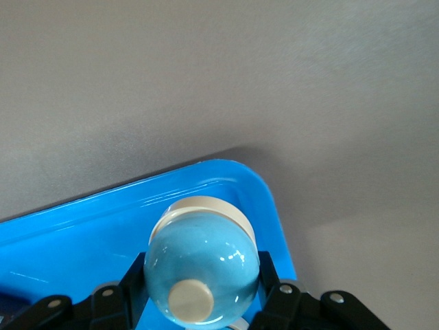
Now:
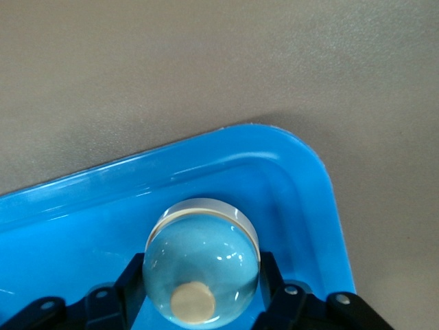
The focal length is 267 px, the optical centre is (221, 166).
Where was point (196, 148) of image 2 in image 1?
[182, 175]
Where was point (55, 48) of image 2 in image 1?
[85, 103]
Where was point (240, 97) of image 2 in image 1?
[214, 136]
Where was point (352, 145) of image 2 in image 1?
[294, 168]
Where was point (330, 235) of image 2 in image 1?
[273, 231]
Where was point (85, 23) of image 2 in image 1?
[107, 87]
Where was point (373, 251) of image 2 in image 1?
[314, 243]
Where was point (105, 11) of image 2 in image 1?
[121, 79]
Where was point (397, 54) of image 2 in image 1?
[320, 107]
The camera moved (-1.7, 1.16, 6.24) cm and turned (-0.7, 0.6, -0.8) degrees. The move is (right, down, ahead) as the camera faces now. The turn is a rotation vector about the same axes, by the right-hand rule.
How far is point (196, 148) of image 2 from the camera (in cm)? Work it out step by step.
In image 1: (182, 175)
Lens distortion: small
Without the rotation = (182, 175) rotated by (0.7, -0.6, 0.8) degrees = (179, 171)
Shift in y = 171 − 148 = 23 px
Pixels from centre = 171 − 166 = 5 px
Depth = (focal length × move down − pixels from centre × move ahead) / shift = (267 × 1.16 − 5 × 6.24) / 23 = (309.72 − 31.2) / 23 = 278.52 / 23 = 12.1 cm
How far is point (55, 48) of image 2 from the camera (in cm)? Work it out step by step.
In image 1: (85, 103)
Lens distortion: small
Without the rotation = (85, 103) rotated by (0.7, -0.6, 0.8) degrees = (82, 97)
Shift in y = 97 − 48 = 49 px
Pixels from centre = 97 − 166 = -69 px
Depth = (focal length × move down − pixels from centre × move ahead) / shift = (267 × 1.16 − (-69) × 6.24) / 49 = (309.72 − (-430.56)) / 49 = 740.28 / 49 = 15.1 cm
